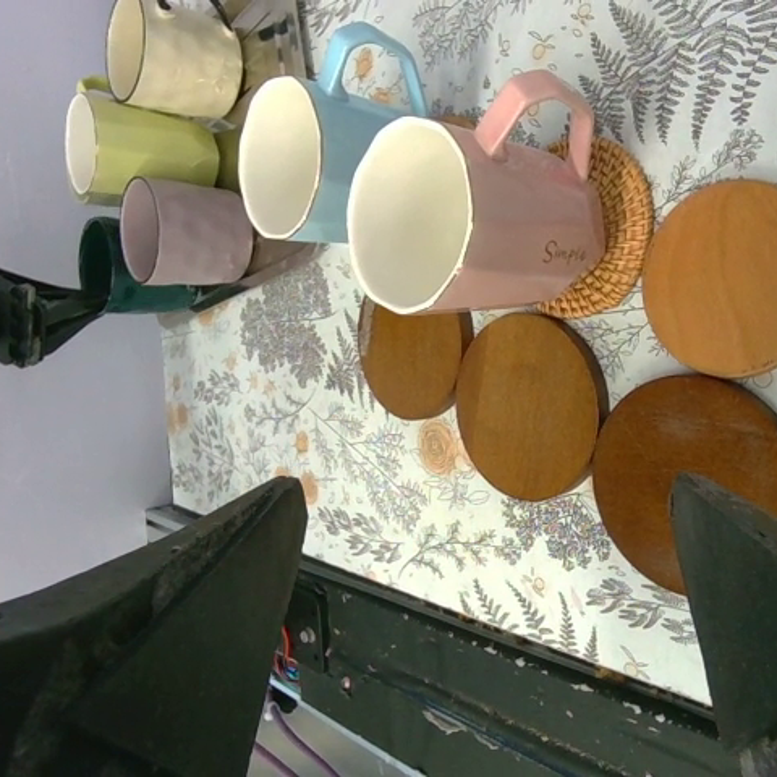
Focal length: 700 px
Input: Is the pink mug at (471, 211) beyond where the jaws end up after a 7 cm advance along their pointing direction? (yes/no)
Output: Yes.
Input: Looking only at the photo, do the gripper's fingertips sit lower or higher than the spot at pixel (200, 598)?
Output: Higher.
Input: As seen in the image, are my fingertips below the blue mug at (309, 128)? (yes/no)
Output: Yes.
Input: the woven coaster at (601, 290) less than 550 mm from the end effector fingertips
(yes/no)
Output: Yes.
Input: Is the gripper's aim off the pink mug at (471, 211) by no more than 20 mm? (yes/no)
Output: No.
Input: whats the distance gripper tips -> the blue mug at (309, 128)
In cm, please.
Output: 28.0
